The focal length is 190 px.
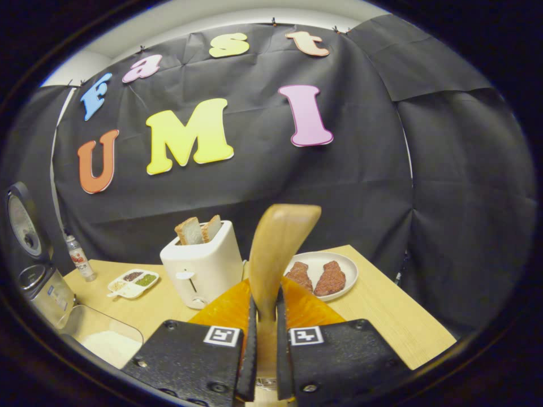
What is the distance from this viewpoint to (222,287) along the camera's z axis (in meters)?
0.302

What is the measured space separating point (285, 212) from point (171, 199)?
624 mm

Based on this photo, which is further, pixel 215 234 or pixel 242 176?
pixel 242 176

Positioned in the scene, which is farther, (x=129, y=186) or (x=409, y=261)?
(x=409, y=261)

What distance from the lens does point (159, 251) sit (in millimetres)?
593

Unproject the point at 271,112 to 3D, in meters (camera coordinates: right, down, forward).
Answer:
(0.002, -0.368, 0.572)

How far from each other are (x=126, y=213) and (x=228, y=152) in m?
0.500

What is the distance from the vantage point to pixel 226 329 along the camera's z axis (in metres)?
0.063

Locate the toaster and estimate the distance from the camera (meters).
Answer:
[203, 265], 0.283 meters

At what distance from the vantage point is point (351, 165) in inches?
23.76

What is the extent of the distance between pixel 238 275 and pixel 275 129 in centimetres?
52.8

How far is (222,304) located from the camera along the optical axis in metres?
0.093

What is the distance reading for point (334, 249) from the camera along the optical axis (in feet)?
1.745

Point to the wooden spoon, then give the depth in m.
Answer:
[277,249], 0.087 m

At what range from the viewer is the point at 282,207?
8.7 cm

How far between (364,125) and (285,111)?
31.7 centimetres

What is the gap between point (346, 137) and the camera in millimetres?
589

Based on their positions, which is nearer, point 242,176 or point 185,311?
point 185,311

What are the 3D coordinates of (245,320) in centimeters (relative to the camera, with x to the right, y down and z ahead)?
(-1.4, 7.2, 7.8)
